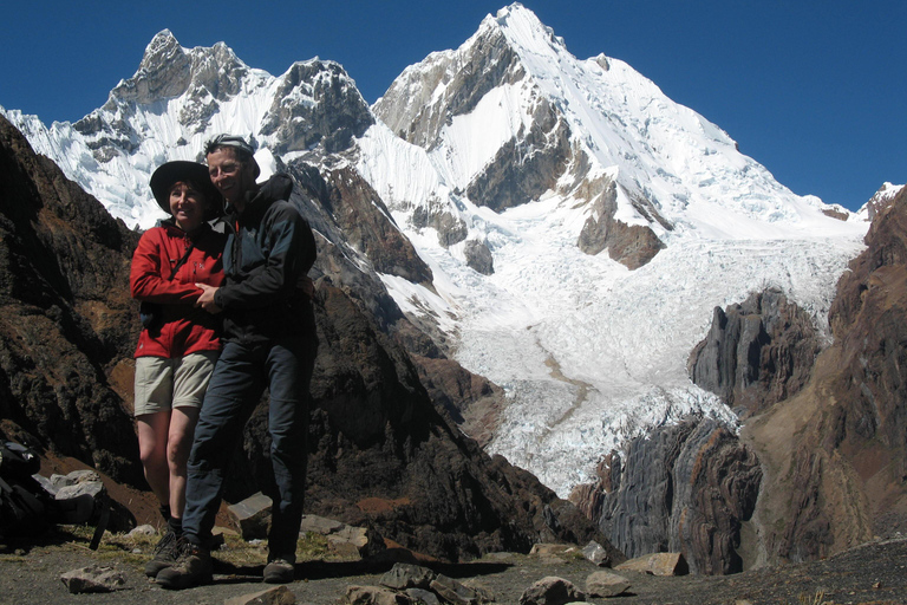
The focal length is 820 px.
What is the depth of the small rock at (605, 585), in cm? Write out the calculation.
Edges: (584, 584), (631, 584)
True size ≈ 31.6 cm
Size in the image = 631 − 584 = 47 px
Distance from the camera = focal length × true size / size in the image = 820 × 31.6 / 47 = 551.3 cm
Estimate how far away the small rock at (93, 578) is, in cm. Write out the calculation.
Edges: (60, 581), (124, 577)
True size ≈ 36.4 cm
Size in the image = √((124 − 60)² + (581 − 577)²) = 64 px
Distance from the camera = focal length × true size / size in the image = 820 × 36.4 / 64 = 466.4 cm
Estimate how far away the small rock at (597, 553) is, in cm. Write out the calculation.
Edges: (586, 544), (608, 566)
True size ≈ 34.3 cm
Size in the image = √((608 − 586)² + (566 − 544)²) = 31 px
Distance from the camera = focal length × true size / size in the image = 820 × 34.3 / 31 = 907.3 cm
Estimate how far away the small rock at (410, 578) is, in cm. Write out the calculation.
Edges: (381, 576), (435, 576)
True size ≈ 32.8 cm
Size in the image = 435 − 381 = 54 px
Distance from the camera = focal length × true size / size in the image = 820 × 32.8 / 54 = 498.1 cm
